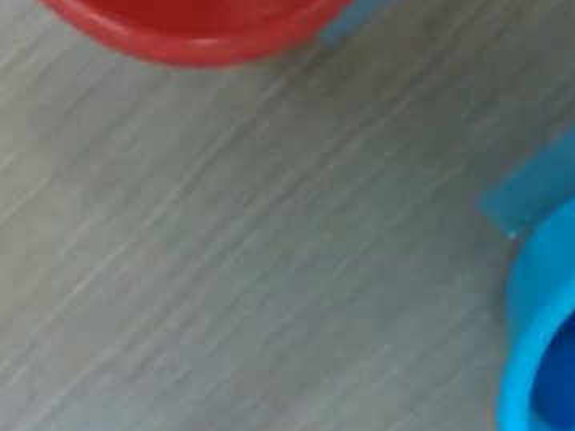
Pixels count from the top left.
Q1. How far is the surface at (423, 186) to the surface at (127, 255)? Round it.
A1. 4 in

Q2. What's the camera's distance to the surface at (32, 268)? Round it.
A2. 13 in

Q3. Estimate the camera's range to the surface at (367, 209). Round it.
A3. 12 in

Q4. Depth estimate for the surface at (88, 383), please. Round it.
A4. 13 in

